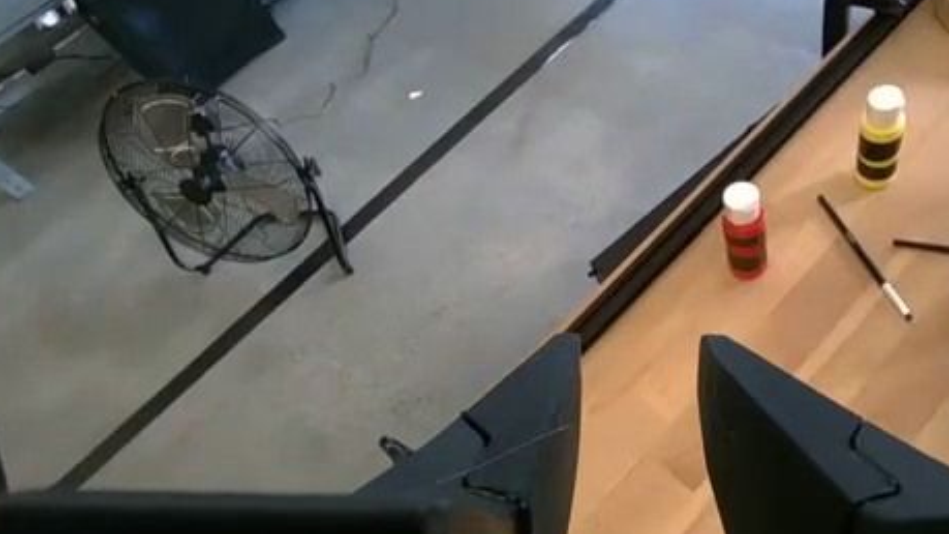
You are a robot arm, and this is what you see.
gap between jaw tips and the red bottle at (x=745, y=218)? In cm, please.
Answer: 42.7 centimetres
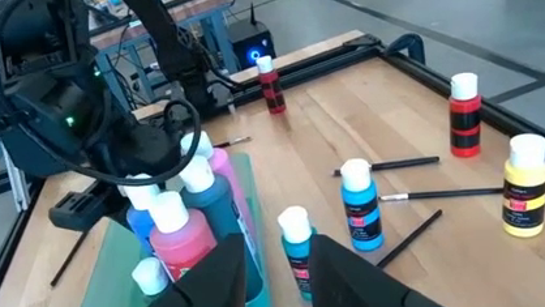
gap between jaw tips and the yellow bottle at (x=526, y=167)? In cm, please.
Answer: 34.7 centimetres
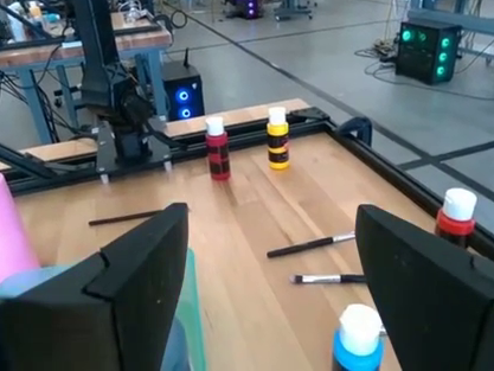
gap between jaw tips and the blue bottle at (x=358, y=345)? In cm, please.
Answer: 19.7 centimetres
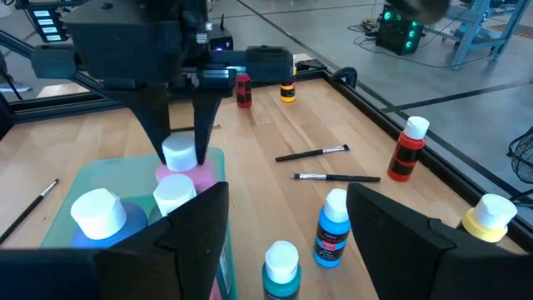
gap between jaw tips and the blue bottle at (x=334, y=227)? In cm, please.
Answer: 17.6 centimetres
